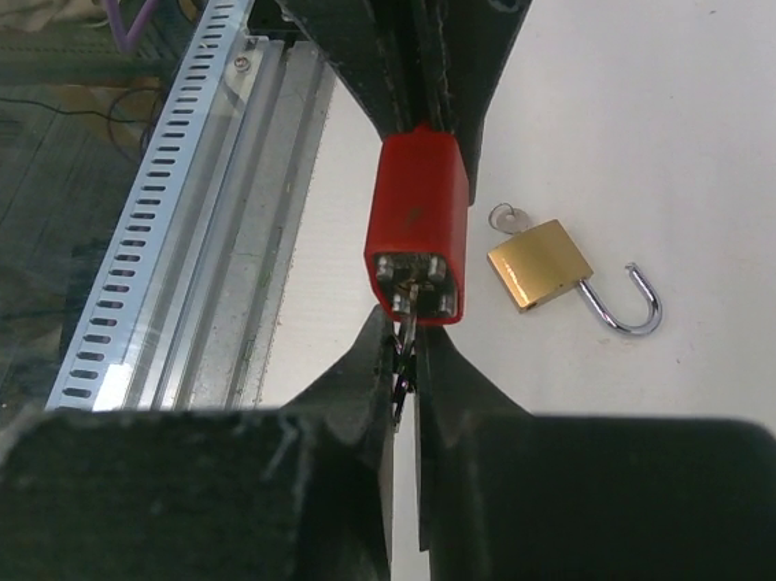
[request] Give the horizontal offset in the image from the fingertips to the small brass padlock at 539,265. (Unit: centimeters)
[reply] right 7.4 cm
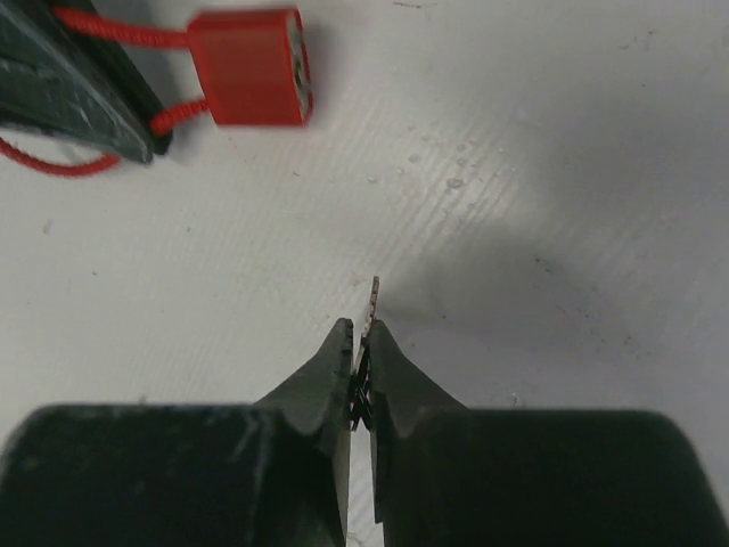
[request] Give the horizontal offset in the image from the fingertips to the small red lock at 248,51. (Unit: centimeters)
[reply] left 3.2 cm
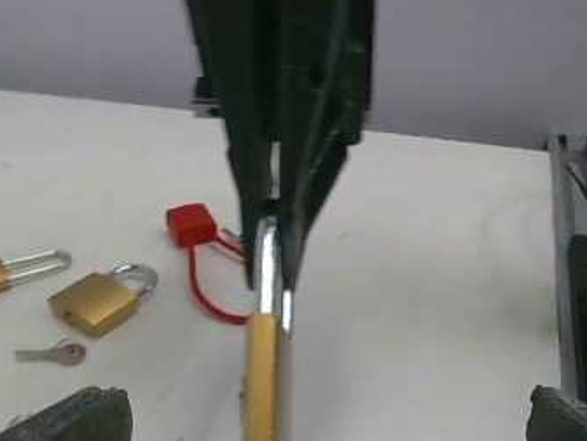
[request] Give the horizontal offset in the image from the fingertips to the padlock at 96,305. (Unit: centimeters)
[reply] left 15.4 cm
